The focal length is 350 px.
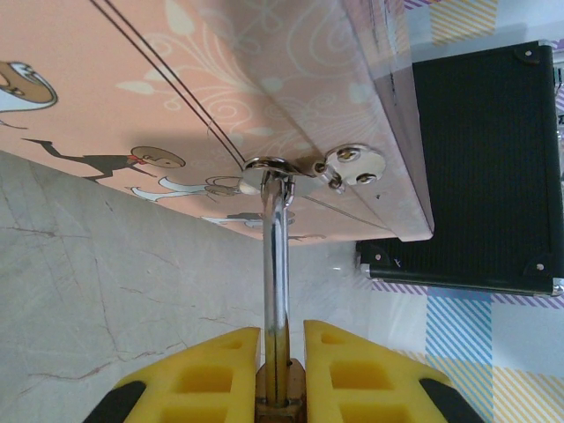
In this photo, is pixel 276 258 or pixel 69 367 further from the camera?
pixel 69 367

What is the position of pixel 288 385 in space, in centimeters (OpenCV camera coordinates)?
(0.3, 3.7, 7.4)

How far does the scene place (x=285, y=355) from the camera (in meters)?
0.076

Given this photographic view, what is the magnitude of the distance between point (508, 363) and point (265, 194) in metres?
0.553

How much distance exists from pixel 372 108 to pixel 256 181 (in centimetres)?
3.5

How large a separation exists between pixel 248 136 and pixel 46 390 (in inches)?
4.30

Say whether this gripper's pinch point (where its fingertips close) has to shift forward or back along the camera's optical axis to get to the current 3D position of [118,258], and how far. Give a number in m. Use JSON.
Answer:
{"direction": "forward", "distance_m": 0.043}

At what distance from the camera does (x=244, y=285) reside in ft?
0.708

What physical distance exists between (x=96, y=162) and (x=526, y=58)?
494mm

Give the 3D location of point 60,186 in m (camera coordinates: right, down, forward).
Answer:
(-0.073, -0.009, 0.115)

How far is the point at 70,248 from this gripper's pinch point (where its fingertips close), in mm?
80

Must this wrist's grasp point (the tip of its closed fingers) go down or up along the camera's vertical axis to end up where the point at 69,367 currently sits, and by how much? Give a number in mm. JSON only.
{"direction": "down", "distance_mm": 18}

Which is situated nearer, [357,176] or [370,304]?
[357,176]

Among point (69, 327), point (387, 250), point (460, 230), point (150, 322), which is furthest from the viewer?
point (387, 250)

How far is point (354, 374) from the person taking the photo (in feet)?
0.230

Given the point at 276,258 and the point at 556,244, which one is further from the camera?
the point at 556,244

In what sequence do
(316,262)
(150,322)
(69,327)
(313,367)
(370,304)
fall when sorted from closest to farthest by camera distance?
(313,367)
(69,327)
(150,322)
(316,262)
(370,304)

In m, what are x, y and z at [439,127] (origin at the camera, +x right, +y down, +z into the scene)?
(0.202, -0.106, 0.428)

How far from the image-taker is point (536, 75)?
0.395 metres

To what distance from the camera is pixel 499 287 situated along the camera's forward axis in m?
0.355

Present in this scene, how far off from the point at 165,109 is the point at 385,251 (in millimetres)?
389

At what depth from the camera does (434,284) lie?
1.293 feet

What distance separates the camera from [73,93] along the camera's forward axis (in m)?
0.061

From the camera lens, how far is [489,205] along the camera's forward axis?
376mm

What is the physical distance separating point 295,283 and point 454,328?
14.31 inches

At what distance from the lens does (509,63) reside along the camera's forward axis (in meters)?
0.412

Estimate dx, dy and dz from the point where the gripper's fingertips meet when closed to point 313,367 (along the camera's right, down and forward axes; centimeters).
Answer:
(0.7, -0.4, -2.3)
